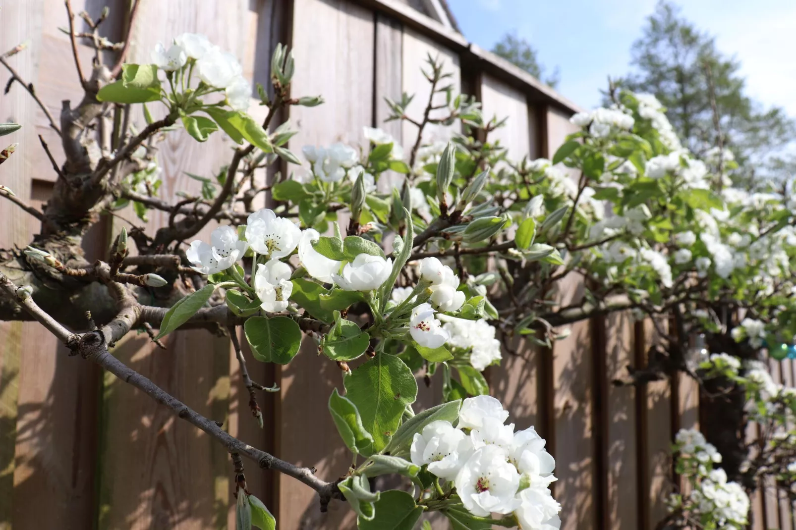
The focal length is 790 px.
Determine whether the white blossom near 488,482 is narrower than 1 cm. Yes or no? No.
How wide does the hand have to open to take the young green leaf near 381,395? Approx. 3.3 cm.
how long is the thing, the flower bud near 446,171 Approx. 3.8 cm.
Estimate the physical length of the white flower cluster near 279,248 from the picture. Approx. 9.5 cm.
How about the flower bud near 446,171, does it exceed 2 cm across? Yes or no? No.
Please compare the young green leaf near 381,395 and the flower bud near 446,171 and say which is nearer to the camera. The young green leaf.
